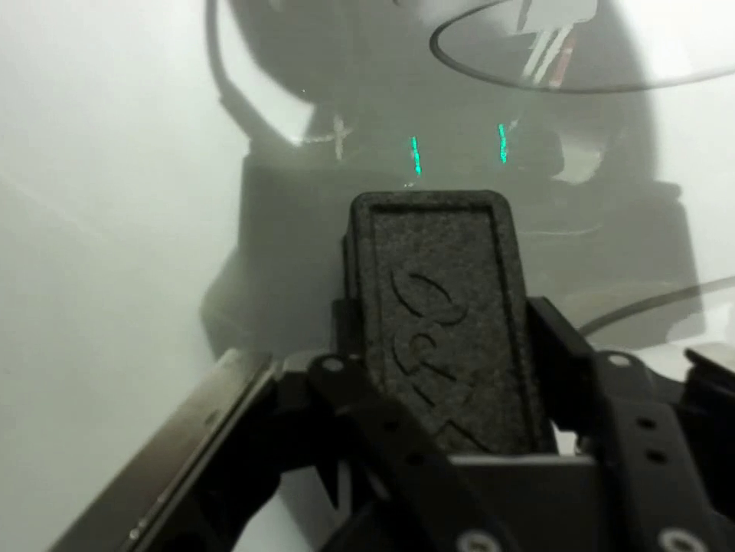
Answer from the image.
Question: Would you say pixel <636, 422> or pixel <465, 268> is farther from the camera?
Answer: Pixel <465, 268>.

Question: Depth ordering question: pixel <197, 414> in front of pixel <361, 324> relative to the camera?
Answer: Yes.

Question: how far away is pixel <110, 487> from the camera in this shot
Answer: Approximately 3.3 in.

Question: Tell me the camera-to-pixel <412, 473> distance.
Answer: Approximately 3.3 in.

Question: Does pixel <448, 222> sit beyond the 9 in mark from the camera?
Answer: No.

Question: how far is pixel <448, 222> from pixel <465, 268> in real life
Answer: Approximately 0.6 in.

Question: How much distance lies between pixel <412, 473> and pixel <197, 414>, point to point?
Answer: Approximately 1.7 in.

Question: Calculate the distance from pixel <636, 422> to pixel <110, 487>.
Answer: Approximately 3.4 in.

